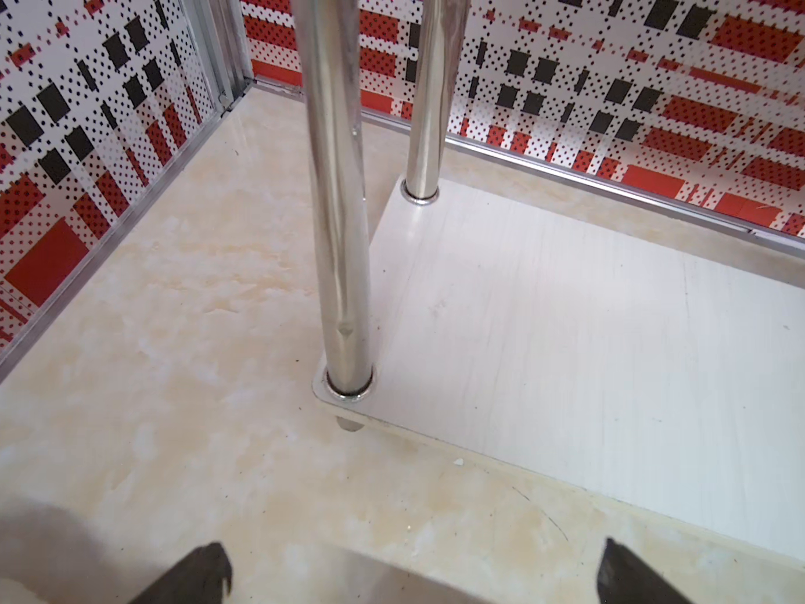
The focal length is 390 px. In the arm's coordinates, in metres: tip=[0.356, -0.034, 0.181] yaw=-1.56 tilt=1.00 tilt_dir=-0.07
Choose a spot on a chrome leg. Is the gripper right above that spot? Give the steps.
Chrome leg: pixel (426, 136)
Spot straight below the gripper: (372, 580)
Gap right in the image ≈ 0.020 m
Gap up in the image ≈ 0.241 m
Image right, in the arm's axes = (cos(yaw), sin(yaw)) = (cos(-1.56), sin(-1.56)) = (0.011, -1.000)
Image up, in the arm's axes = (-sin(yaw), cos(yaw)) = (1.000, 0.011)
Move = gap right × image right + gap up × image up = 0.020 × (0.011, -1.000) + 0.241 × (1.000, 0.011) = (0.241, -0.017) m
Goal = tip + move = (0.356, -0.034) + (0.241, -0.017) = (0.597, -0.051) m
Length of the move = √(0.241² + (-0.017)²) = 0.242 m
Lined up (within 0.02 m)? 0.242 ≥ 0.02, so no
